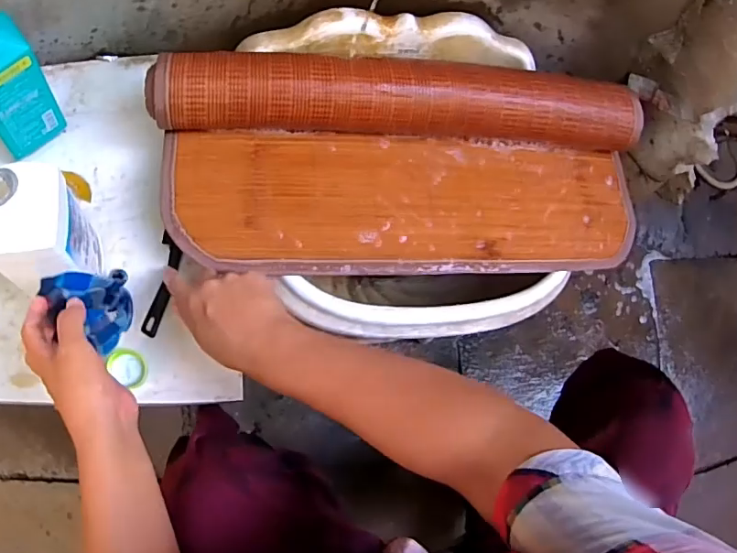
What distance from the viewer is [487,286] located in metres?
0.880

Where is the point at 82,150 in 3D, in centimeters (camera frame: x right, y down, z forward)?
(-34.4, -15.5, 61.0)

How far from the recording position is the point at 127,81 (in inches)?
25.51

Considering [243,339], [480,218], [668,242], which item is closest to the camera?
[243,339]

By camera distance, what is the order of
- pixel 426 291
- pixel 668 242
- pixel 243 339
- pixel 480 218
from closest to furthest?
pixel 243 339 < pixel 480 218 < pixel 426 291 < pixel 668 242

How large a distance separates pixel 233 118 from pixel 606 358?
53.0 centimetres

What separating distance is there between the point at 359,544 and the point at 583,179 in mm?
515

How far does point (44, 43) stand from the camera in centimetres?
59.3

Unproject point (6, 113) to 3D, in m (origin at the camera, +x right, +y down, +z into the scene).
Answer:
(-0.380, -0.177, 0.492)

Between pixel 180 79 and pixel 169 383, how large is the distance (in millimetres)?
319

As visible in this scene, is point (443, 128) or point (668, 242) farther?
point (668, 242)

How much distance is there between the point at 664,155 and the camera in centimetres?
87.4

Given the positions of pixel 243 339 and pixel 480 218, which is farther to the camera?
pixel 480 218

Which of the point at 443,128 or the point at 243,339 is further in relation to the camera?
the point at 443,128

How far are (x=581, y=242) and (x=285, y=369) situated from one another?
41.3 cm

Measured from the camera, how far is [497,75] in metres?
0.609

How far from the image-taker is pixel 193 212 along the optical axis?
1.818ft

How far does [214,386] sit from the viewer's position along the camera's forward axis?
56.8 centimetres

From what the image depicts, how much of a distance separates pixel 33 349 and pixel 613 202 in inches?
27.22

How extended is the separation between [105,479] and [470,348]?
2.638 ft

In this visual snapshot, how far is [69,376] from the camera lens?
35.6 centimetres

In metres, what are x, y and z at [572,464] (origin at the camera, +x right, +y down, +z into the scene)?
(0.127, 0.111, 0.311)

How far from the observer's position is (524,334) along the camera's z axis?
43.09 inches
